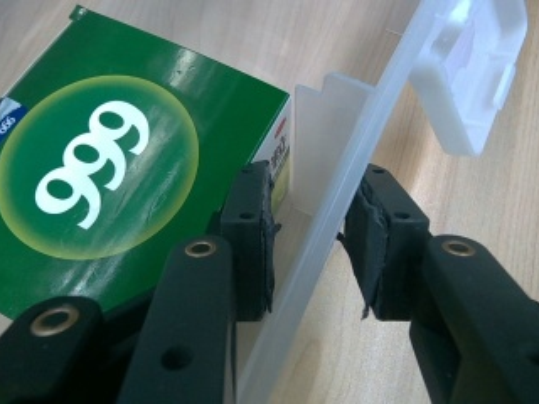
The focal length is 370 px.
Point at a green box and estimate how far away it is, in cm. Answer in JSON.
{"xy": [85, 180], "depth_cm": 9.7}
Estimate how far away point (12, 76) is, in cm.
20.4
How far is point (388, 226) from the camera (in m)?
0.076
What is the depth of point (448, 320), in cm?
6.1
